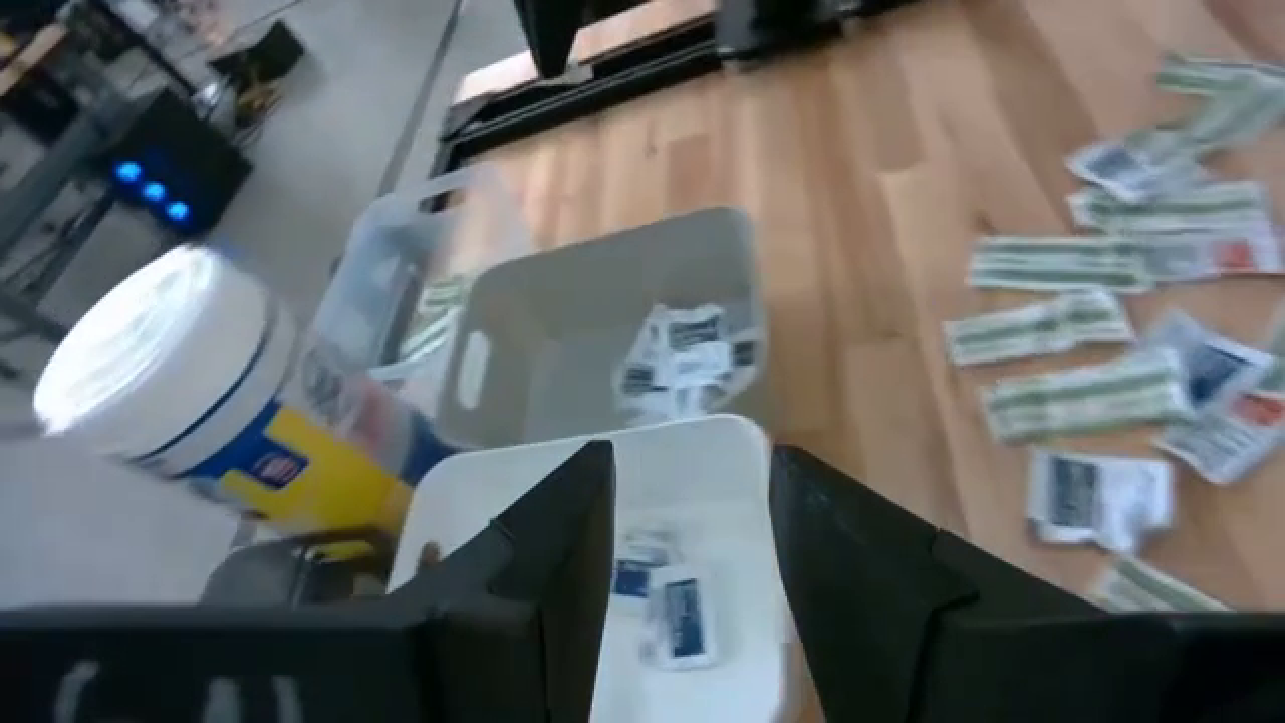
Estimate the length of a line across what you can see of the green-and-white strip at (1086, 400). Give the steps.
Physical size ≈ 3.3 cm
Endpoints: (1080, 367), (1093, 430)
Size in the image = √((1093 − 1080)² + (430 − 367)²) = 64 px
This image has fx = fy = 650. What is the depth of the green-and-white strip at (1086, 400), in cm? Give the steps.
Distance from the camera = focal length × physical size / size in the image = 650 × 3.3 / 64 = 33.5 cm
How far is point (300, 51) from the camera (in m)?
3.996
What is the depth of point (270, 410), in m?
0.312
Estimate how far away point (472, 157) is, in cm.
70.8
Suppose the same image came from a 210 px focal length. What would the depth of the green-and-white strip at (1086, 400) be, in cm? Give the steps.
Distance from the camera = focal length × physical size / size in the image = 210 × 3.3 / 64 = 10.8 cm
